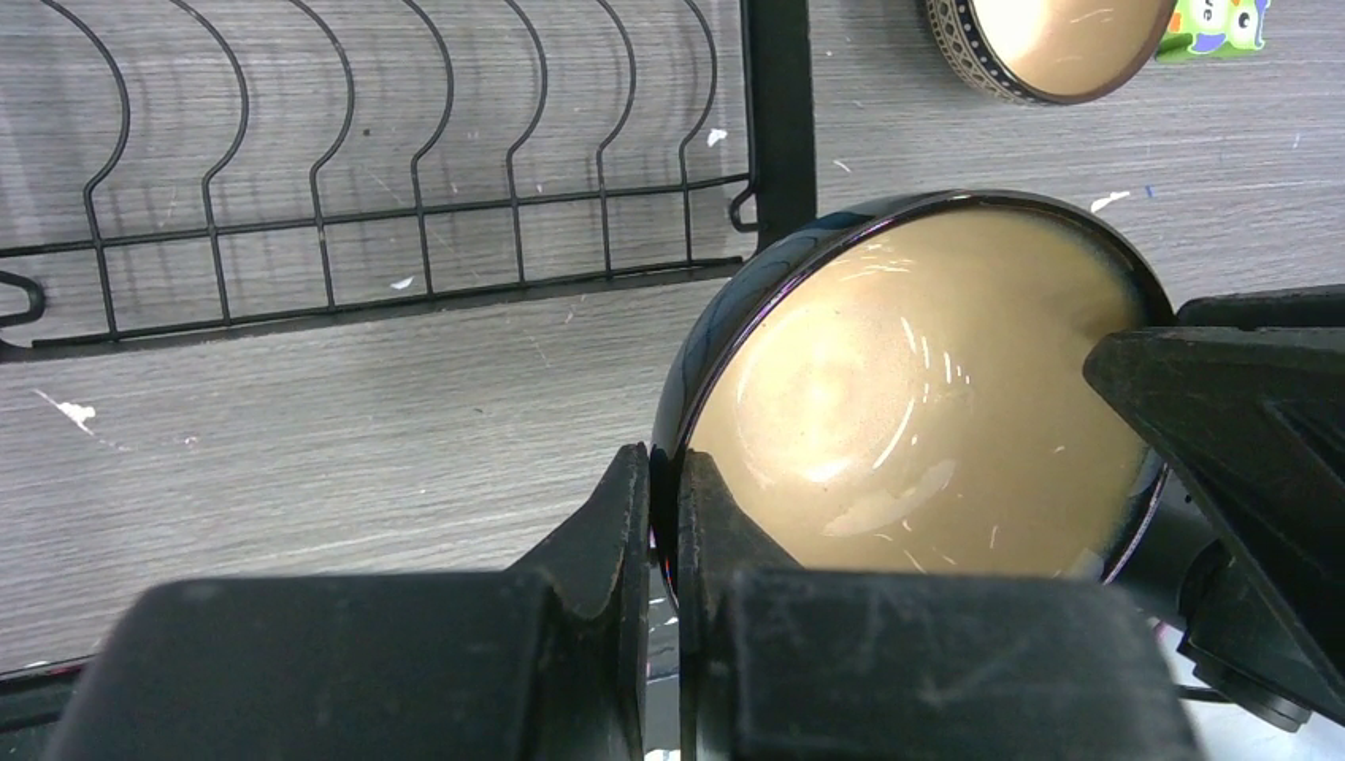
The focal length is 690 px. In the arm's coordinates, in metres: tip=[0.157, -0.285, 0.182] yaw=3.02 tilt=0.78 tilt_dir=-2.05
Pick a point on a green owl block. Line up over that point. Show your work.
Green owl block: at (1193, 40)
Spot straight below the gripper: (543, 369)
Gap right in the image ≈ 0.331 m
Gap up in the image ≈ 0.162 m
Image right, in the arm's axes = (cos(yaw), sin(yaw)) = (cos(3.02), sin(3.02)) = (-0.993, 0.121)
Image up, in the arm's axes = (-sin(yaw), cos(yaw)) = (-0.121, -0.993)
Move = gap right · image right + gap up · image up = 0.331 · (-0.993, 0.121) + 0.162 · (-0.121, -0.993) = (-0.348, -0.121) m
Target = tip + move = (0.157, -0.285) + (-0.348, -0.121) = (-0.191, -0.406) m
Length of the move = √((-0.348)² + (-0.121)²) = 0.368 m
Already lined up (within 0.02 m)? 0.368 ≥ 0.02, so no
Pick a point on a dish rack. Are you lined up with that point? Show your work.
Dish rack: at (76, 249)
Spot straight below the gripper: (543, 369)
Gap right in the image ≈ -0.161 m
Gap up in the image ≈ 0.051 m
Image right, in the arm's axes = (cos(yaw), sin(yaw)) = (cos(3.02), sin(3.02)) = (-0.993, 0.121)
Image up, in the arm's axes = (-sin(yaw), cos(yaw)) = (-0.121, -0.993)
Move = gap right · image right + gap up · image up = -0.161 · (-0.993, 0.121) + 0.051 · (-0.121, -0.993) = (0.154, -0.070) m
Target = tip + move = (0.157, -0.285) + (0.154, -0.070) = (0.311, -0.355) m
Length of the move = √(0.154² + (-0.070)²) = 0.169 m
Lined up (within 0.02 m)? 0.169 ≥ 0.02, so no
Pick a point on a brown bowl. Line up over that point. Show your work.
Brown bowl: at (1039, 51)
Spot straight below the gripper: (543, 369)
Gap right in the image ≈ 0.232 m
Gap up in the image ≈ 0.147 m
Image right, in the arm's axes = (cos(yaw), sin(yaw)) = (cos(3.02), sin(3.02)) = (-0.993, 0.121)
Image up, in the arm's axes = (-sin(yaw), cos(yaw)) = (-0.121, -0.993)
Move = gap right · image right + gap up · image up = 0.232 · (-0.993, 0.121) + 0.147 · (-0.121, -0.993) = (-0.248, -0.118) m
Target = tip + move = (0.157, -0.285) + (-0.248, -0.118) = (-0.091, -0.403) m
Length of the move = √((-0.248)² + (-0.118)²) = 0.275 m
Already lined up (within 0.02 m)? 0.275 ≥ 0.02, so no
